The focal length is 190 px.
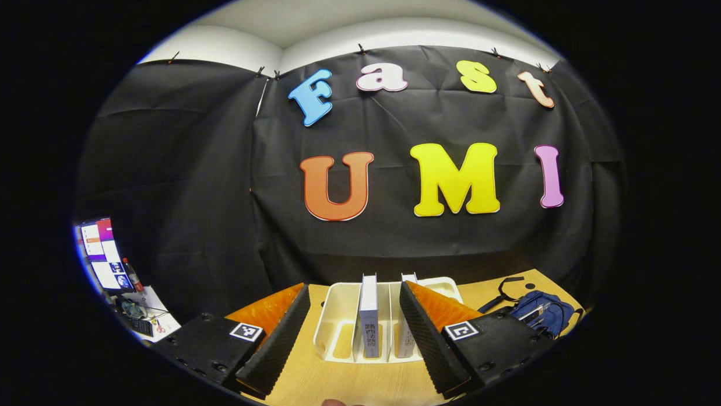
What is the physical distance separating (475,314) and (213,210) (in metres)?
0.848

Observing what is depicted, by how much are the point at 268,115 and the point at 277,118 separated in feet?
0.189

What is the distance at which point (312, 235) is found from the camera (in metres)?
0.755

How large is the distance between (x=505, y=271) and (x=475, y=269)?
174 mm

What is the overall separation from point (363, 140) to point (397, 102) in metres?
0.236

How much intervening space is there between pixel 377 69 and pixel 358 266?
102.8 cm

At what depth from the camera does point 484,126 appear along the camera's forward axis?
20.85 inches

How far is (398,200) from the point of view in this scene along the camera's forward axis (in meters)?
0.655

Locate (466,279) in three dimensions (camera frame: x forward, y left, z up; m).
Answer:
(0.608, -0.440, -0.351)

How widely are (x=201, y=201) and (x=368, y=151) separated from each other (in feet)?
2.342

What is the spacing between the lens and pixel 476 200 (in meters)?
0.567

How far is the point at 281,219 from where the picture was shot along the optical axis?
2.548 feet

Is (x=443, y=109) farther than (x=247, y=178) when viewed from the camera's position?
No

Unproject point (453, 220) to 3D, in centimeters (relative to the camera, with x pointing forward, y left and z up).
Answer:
(59.9, -33.4, -6.8)

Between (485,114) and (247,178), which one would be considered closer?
(485,114)

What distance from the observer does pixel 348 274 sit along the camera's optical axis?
728 millimetres

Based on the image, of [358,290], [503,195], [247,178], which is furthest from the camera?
[247,178]

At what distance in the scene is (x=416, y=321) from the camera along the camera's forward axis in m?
0.095

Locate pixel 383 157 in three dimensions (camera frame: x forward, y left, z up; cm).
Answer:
(66.7, -8.7, 19.4)

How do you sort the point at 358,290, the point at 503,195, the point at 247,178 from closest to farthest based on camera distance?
the point at 358,290 → the point at 503,195 → the point at 247,178

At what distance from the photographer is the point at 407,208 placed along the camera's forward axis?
648mm

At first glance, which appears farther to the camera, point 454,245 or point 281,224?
point 281,224

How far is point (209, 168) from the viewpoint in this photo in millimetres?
568
